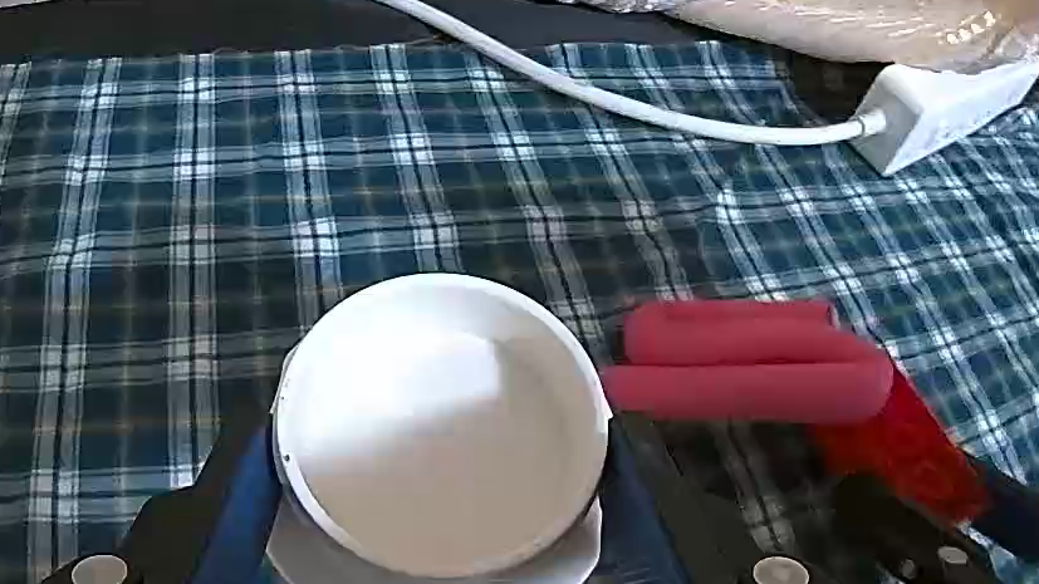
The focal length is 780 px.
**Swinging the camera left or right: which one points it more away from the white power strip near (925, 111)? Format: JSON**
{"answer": "left"}

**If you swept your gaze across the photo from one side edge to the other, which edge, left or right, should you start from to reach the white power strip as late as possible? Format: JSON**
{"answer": "left"}

